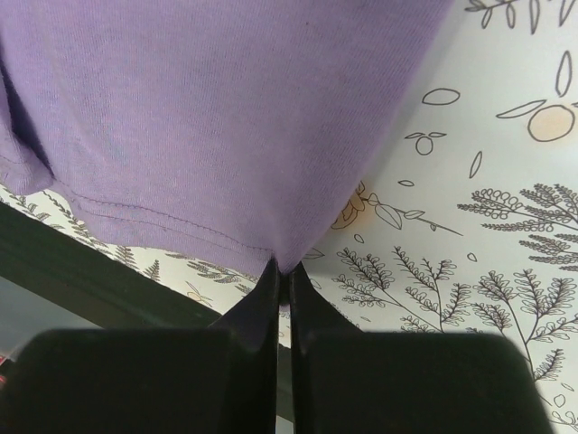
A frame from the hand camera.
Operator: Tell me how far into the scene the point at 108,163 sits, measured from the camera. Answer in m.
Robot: Around 0.13 m
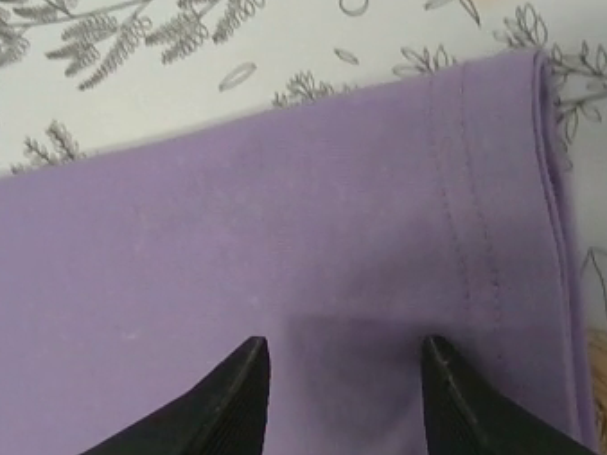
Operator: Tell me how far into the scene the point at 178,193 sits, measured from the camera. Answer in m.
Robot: Around 0.18 m
